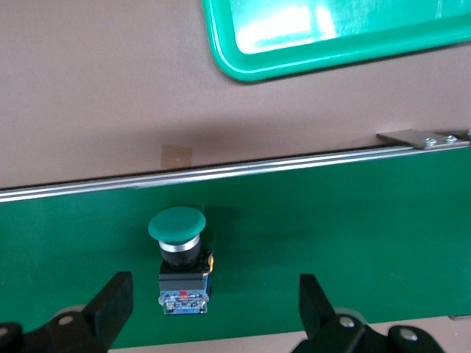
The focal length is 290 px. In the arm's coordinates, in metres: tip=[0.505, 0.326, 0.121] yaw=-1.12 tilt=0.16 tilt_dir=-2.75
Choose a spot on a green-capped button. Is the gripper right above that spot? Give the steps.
Green-capped button: pixel (179, 258)
Spot straight below the gripper: (223, 236)
Offset right in the image ≈ -0.027 m
Offset up in the image ≈ -0.001 m
Image right, in the arm's axes = (cos(yaw), sin(yaw)) = (cos(-1.12), sin(-1.12)) = (0.436, -0.900)
Image up, in the arm's axes = (-sin(yaw), cos(yaw)) = (0.900, 0.436)
Move = offset right * image right + offset up * image up = -0.027 * (0.436, -0.900) + (-0.001) * (0.900, 0.436) = (-0.013, 0.024) m
Target = tip + move = (0.505, 0.326) + (-0.013, 0.024) = (0.492, 0.350) m
Length of the move = sqrt((-0.013)^2 + 0.024^2) = 0.027 m
Lined up (within 0.02 m)? 0.027 >= 0.02, so no
